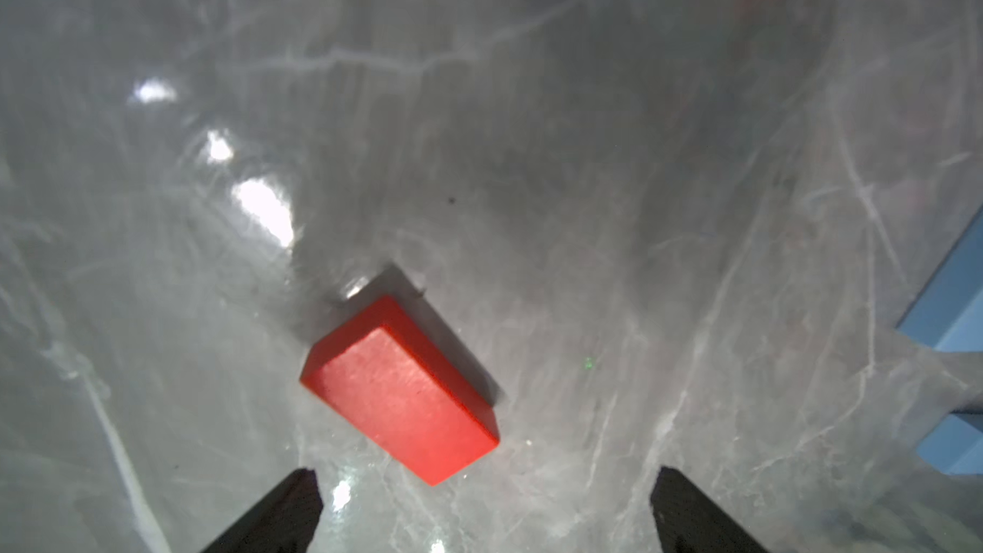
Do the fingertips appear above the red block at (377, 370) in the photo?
No.
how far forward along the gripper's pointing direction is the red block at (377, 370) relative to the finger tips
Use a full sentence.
Only counting the approach direction, the red block at (377, 370) is forward of the fingertip plane by 1.7 centimetres.
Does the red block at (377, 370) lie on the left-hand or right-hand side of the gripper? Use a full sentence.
To center on the red block at (377, 370), the arm must translate left.
